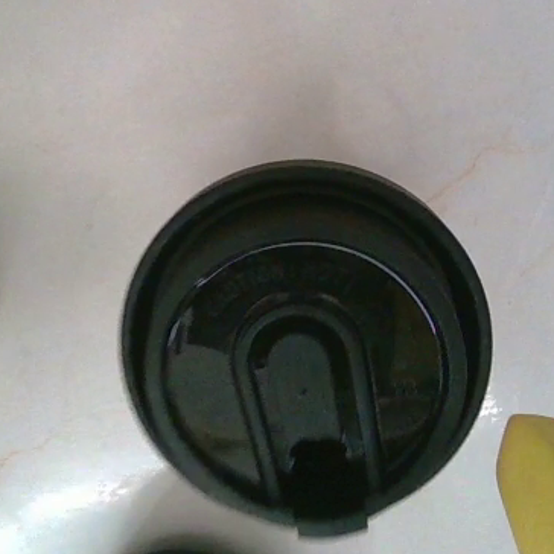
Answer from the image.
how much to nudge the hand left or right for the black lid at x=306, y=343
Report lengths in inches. Maybe 0.6 inches right.
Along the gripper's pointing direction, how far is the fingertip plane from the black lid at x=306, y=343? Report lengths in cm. Estimated 3.4 centimetres.
